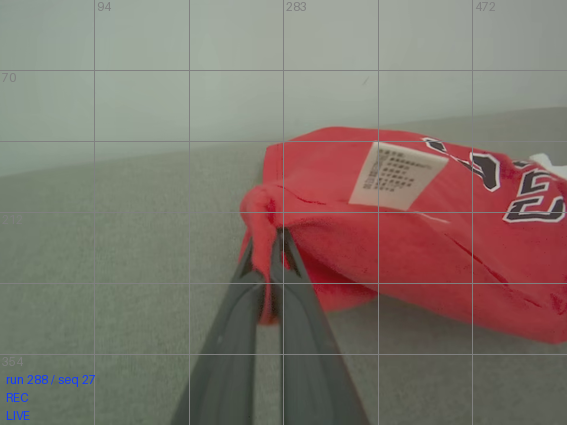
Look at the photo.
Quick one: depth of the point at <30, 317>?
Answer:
17.5 centimeters.
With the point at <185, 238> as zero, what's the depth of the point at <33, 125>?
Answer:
14.8 centimeters.
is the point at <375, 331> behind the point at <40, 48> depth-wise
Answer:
Nope.
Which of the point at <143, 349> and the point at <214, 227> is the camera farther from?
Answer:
The point at <214, 227>.
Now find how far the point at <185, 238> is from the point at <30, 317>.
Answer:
11.2 centimeters.
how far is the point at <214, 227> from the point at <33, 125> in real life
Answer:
35.4 centimeters.
